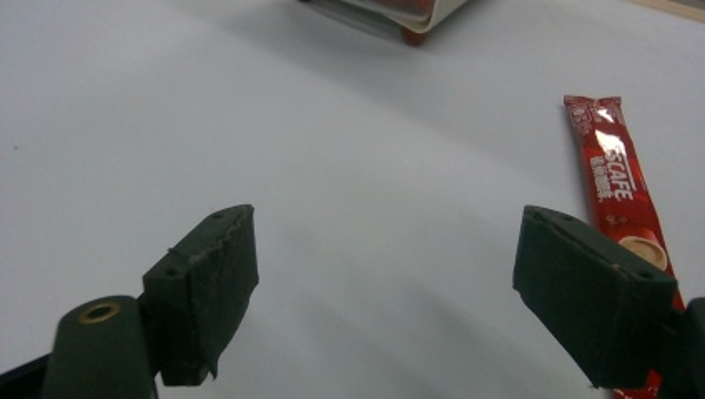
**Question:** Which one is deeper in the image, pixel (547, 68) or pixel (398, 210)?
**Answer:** Pixel (547, 68)

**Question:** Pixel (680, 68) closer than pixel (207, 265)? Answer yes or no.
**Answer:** No

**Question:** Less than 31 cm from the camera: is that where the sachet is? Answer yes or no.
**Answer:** Yes

